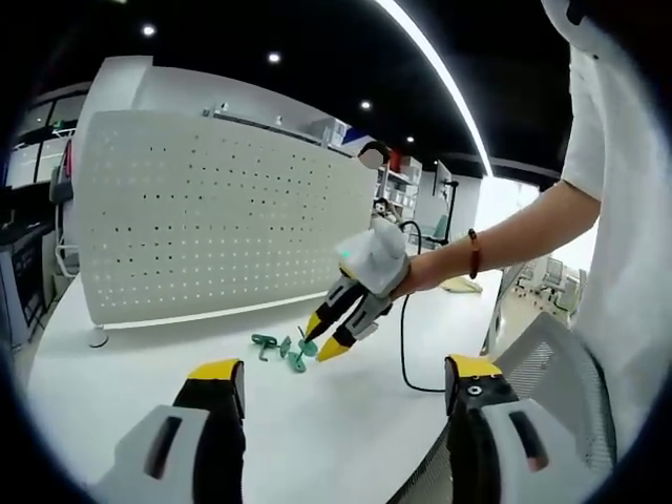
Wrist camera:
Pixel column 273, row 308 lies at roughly 47.9cm from the camera.
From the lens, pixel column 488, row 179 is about 437.4cm away.
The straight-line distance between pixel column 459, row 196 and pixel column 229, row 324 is 569.3cm.
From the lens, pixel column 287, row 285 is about 50.6cm away.
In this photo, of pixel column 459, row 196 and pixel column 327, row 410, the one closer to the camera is pixel column 327, row 410.
